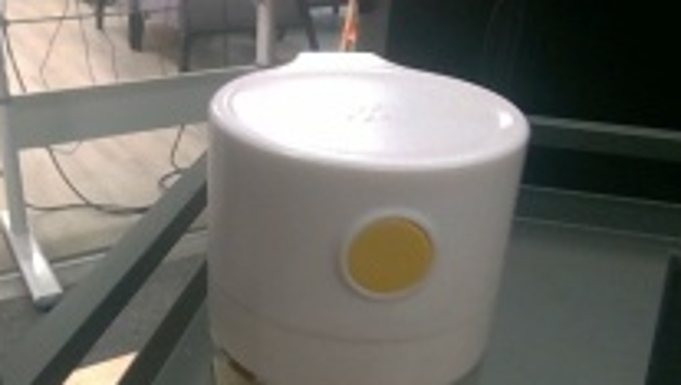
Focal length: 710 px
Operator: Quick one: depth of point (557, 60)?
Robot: 1491 millimetres, roughly.
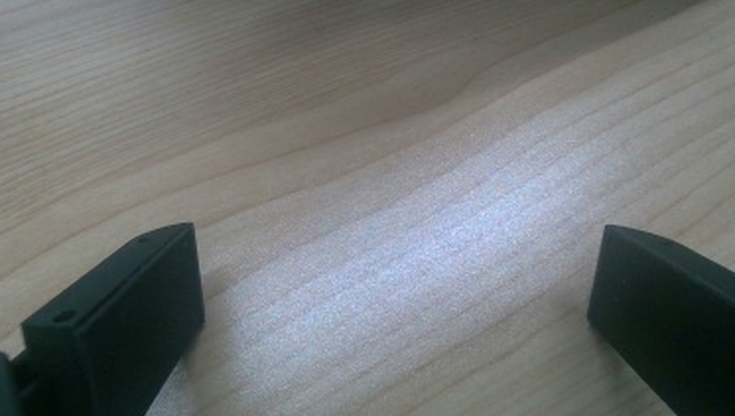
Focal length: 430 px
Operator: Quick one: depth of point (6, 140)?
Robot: 169 millimetres, roughly.
